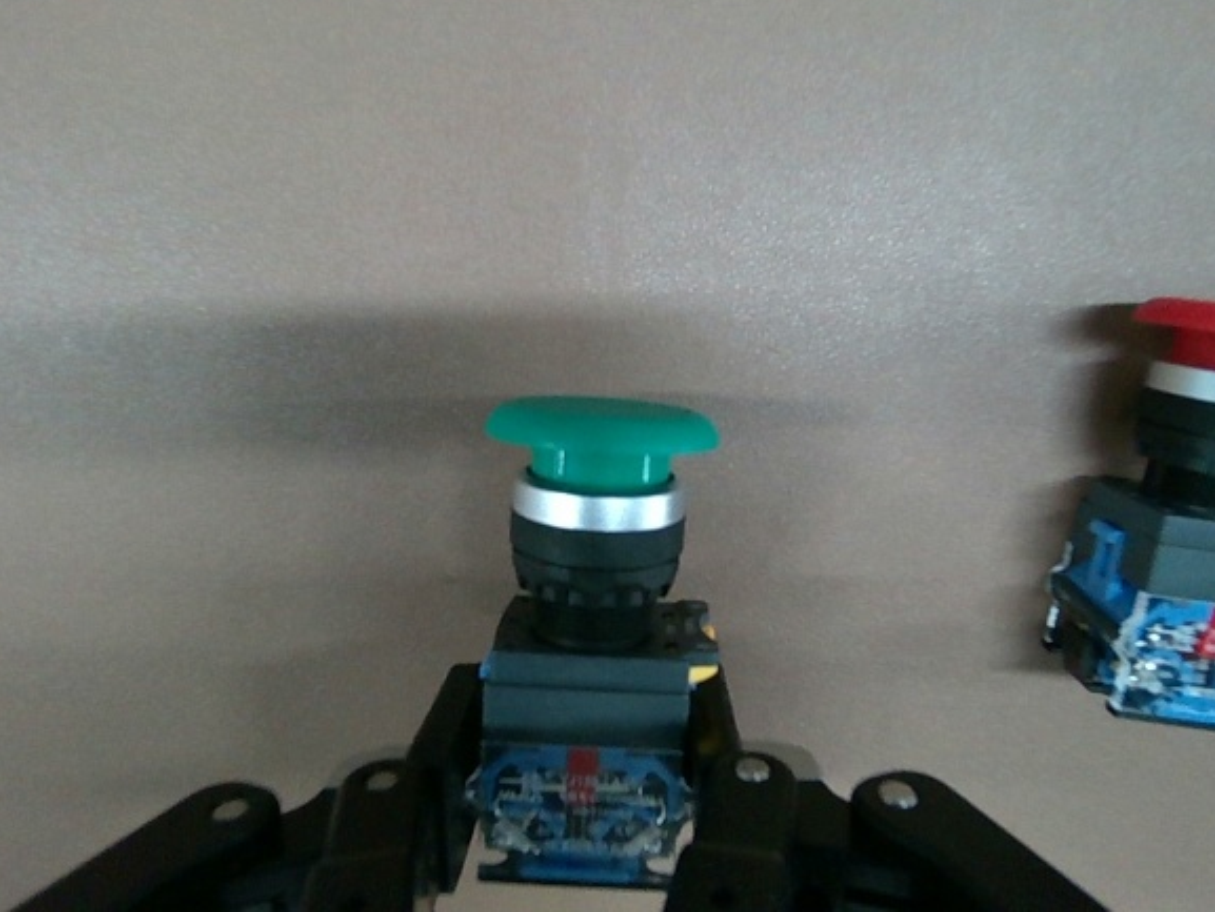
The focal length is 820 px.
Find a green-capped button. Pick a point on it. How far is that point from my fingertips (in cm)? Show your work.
Where the fingertips would meet: at (585, 706), depth ≈ 16.4 cm
Green-capped button: at (594, 447), depth ≈ 13.1 cm
Forward = object depth - fingertip depth = 13.1 - 16.4 = -3.3 cm
Right of the fingertips ≈ 0.4 cm
Down from the fingertips ≈ -5.4 cm
Distance = √(forward² + right² + down²) = √((-3.3)² + 0.4² + (-5.4)²) = 6.3 cm
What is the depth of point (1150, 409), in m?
0.15
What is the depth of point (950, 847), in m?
0.10
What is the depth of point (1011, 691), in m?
0.17
